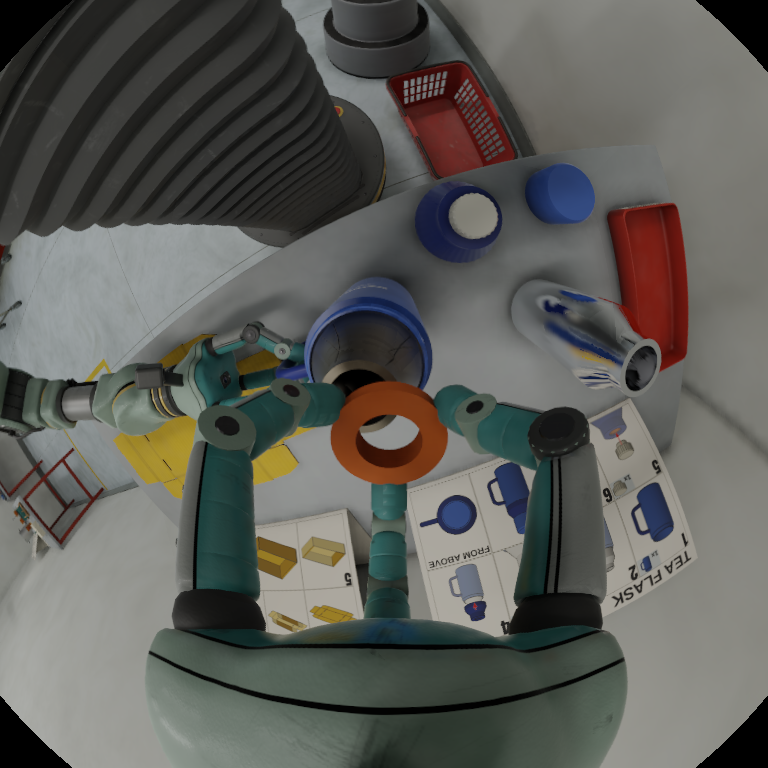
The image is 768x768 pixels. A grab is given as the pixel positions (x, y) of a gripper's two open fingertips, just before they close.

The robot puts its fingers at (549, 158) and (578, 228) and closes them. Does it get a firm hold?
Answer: Yes

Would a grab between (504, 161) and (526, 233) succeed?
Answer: No

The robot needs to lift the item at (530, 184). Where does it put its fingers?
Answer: [[543, 160], [568, 231]]

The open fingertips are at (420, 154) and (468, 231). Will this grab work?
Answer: No

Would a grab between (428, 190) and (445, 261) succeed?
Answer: No

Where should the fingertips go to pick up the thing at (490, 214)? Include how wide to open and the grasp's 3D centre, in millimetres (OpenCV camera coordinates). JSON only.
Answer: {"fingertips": [[433, 184], [478, 264]], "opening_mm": 90, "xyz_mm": [69, -152, 250]}

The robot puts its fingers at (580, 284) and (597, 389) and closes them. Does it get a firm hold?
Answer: No

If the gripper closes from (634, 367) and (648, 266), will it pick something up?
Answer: No

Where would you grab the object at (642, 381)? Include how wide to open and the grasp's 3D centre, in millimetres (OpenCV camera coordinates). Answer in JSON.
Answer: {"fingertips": [[611, 297], [617, 396]], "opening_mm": 89, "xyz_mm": [183, -26, 184]}

